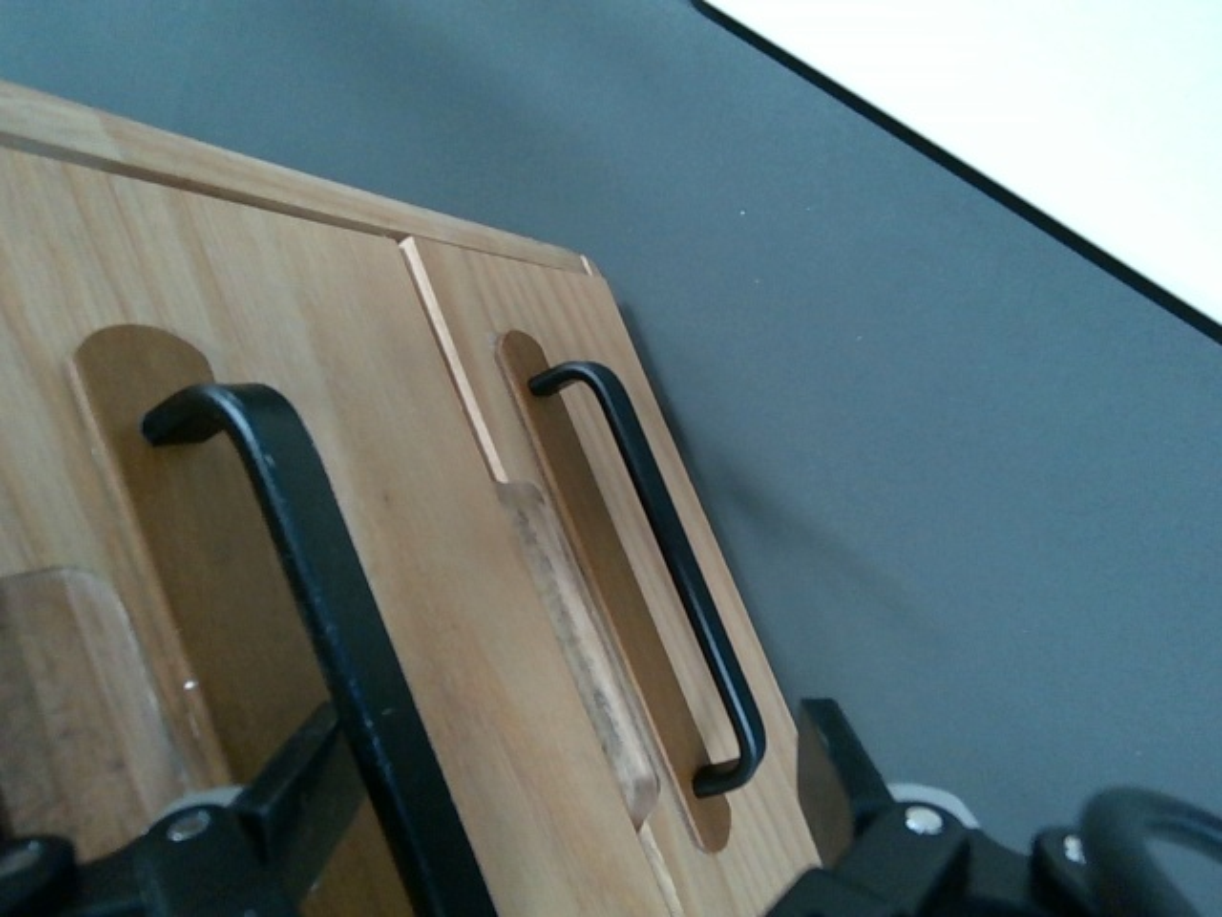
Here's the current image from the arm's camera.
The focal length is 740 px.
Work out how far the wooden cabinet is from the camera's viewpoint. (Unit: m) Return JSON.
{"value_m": 0.136}

